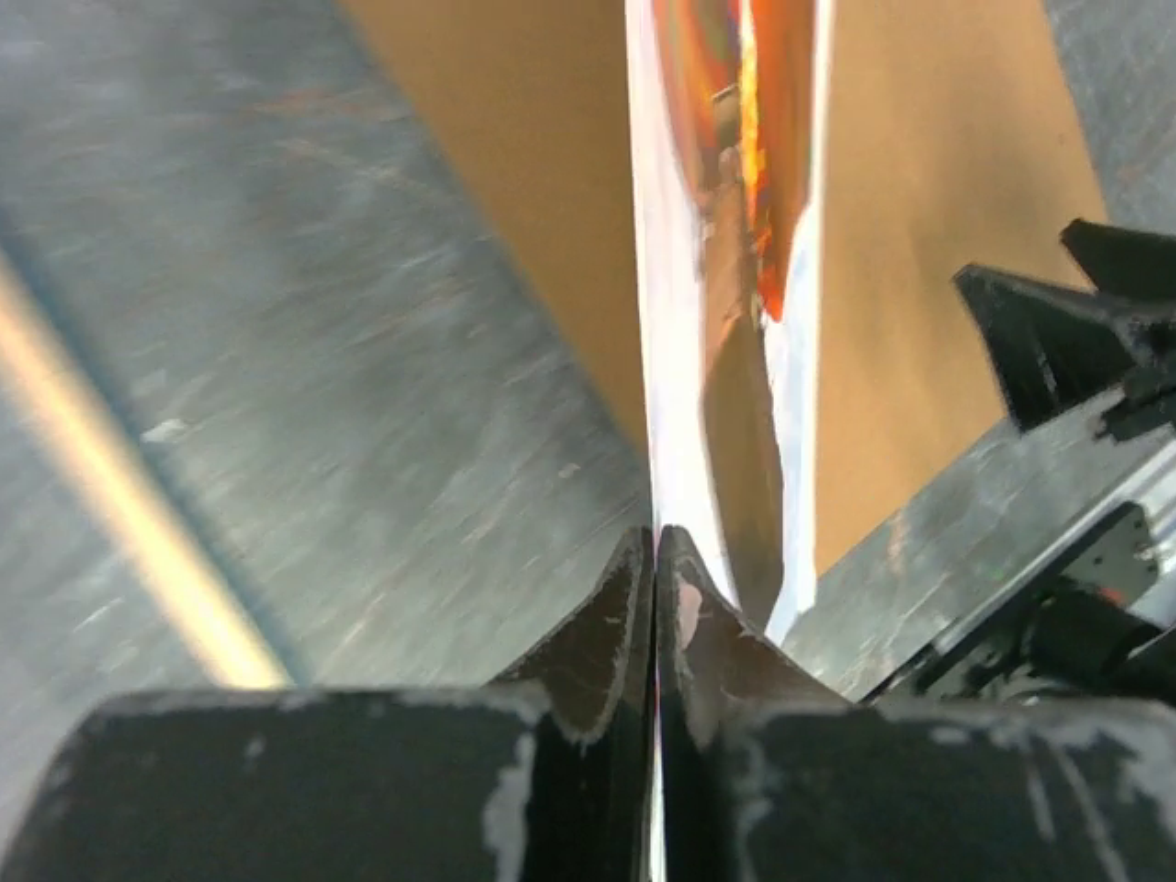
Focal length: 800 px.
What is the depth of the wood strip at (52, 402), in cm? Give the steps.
True size ≈ 2.5 cm
Opposite edges: (27, 421), (87, 379)
Apparent size = sqrt((87 - 27)^2 + (421 - 379)^2) = 73 px
Distance from the camera = focal length * true size / apparent size = 800 * 2.5 / 73 = 27.4 cm
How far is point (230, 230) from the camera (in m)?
0.286
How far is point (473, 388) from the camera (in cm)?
33.5
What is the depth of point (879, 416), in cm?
42.3
